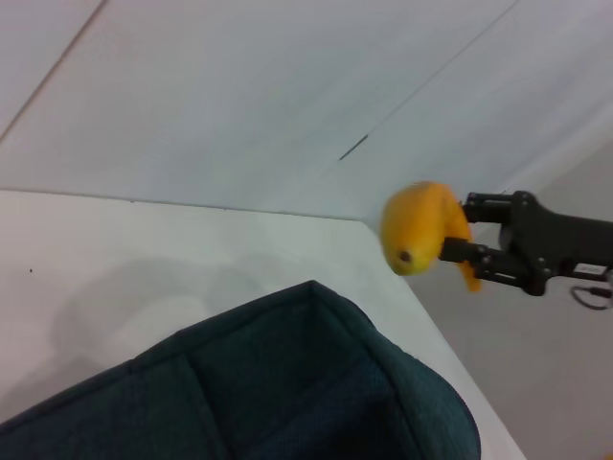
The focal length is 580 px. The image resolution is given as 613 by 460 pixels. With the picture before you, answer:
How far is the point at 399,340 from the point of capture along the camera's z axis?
755 millimetres

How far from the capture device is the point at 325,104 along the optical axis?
1.767 feet

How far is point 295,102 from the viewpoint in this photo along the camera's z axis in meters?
0.507

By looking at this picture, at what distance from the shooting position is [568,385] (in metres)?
1.486

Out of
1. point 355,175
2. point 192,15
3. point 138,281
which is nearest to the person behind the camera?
point 192,15

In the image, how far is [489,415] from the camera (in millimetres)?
844

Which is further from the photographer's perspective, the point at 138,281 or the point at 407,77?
the point at 407,77

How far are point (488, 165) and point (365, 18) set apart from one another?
2.024 ft

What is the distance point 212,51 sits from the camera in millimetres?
398

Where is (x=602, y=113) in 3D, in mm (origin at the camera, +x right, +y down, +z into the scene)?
(573, -226, 1118)

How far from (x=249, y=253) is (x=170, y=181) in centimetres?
12.7

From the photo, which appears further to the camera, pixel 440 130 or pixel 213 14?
pixel 440 130

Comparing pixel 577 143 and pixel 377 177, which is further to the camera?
pixel 577 143

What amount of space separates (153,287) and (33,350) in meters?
0.123

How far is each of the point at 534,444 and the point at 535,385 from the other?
0.504 feet

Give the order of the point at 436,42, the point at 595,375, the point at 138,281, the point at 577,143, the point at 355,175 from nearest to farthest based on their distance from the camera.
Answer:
the point at 138,281, the point at 436,42, the point at 355,175, the point at 577,143, the point at 595,375

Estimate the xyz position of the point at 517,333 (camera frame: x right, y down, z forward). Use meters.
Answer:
(0.561, 0.263, 1.521)

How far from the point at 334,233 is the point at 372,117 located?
226mm

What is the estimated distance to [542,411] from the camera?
4.954ft

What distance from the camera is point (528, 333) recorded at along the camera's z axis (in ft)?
4.961

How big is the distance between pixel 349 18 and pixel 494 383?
133.0 centimetres

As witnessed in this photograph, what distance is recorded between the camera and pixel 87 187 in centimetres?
45.7

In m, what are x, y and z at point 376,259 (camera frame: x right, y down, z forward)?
(0.113, 0.040, 0.864)
